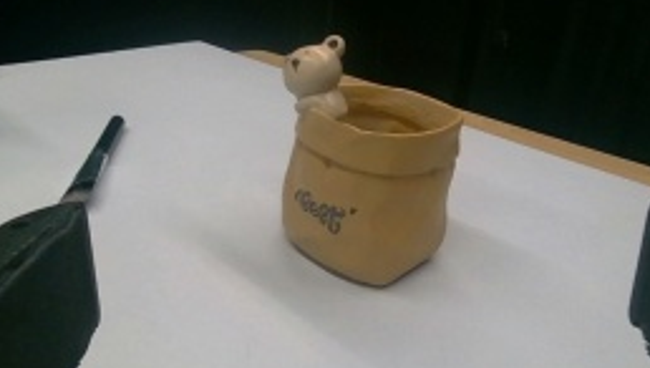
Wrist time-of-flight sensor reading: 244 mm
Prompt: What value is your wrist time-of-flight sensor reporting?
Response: My wrist time-of-flight sensor is reporting 244 mm.

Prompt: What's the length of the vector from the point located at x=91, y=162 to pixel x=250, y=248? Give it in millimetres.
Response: Best guess: 132 mm.

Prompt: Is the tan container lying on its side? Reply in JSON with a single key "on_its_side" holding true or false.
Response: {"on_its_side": false}

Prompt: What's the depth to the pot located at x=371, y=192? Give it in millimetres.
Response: It's about 239 mm away.

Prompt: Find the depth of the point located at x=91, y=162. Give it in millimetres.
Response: The point located at x=91, y=162 sits about 343 mm away.

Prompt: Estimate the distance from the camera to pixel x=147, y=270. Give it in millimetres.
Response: Maybe 261 mm.

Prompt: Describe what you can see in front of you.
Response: A tan container shaped like a folded-over sack stands on a white surface, with a small pale bear figure leaning over its rim and some dark lettering on its front. Dark gripper parts show at the left and right edges, and a thin dark rod lies or extends behind the left one. The background is very dark.

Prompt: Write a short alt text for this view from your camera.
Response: A tan sack-shaped container with a little bear on its rim sits on a white surface between dark gripper fingers.

